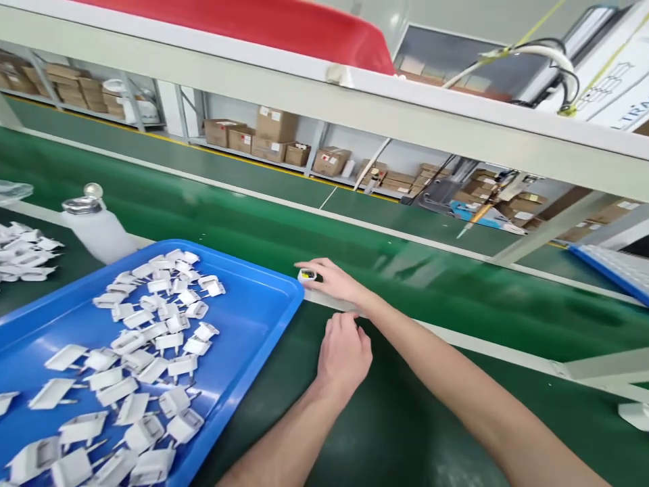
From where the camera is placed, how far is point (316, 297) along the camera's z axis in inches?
18.07

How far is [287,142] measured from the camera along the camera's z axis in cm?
287.5

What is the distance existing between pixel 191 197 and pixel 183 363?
785mm

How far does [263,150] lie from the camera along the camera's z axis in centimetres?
301.2

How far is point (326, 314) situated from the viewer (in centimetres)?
43.4

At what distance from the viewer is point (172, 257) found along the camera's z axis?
17.36 inches

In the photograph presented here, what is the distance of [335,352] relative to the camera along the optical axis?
12.88 inches

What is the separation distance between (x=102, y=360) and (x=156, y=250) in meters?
0.252

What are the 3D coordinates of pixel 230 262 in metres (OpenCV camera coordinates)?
(-0.201, 0.055, 0.459)

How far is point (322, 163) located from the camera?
3.059 meters

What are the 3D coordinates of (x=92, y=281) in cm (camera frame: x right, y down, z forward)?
(-38.6, 8.4, 34.8)

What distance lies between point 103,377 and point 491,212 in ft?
5.287

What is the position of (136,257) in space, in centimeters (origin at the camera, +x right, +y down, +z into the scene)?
(-36.8, 3.7, 41.4)

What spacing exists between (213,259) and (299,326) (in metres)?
0.254

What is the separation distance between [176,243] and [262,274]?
0.206 metres

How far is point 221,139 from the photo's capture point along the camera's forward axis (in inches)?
117.10

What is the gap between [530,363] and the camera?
0.456 meters

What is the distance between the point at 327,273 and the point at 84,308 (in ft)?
1.350
